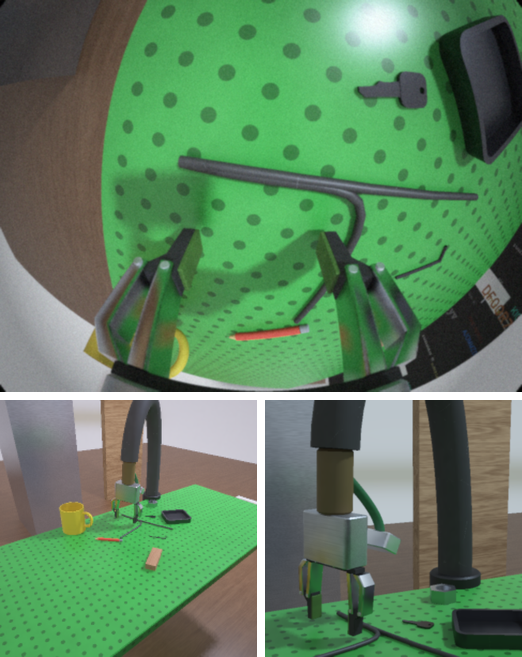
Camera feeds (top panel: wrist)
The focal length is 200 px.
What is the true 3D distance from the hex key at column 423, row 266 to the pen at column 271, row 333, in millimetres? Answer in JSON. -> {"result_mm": 168}
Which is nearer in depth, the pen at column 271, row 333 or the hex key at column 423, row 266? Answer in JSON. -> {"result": "hex key"}
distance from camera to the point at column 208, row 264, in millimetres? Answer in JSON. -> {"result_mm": 138}
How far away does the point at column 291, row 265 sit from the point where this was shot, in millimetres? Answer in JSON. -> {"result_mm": 135}
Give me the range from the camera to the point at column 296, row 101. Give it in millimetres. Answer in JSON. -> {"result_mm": 86}
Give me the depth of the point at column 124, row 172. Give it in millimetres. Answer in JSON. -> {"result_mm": 105}
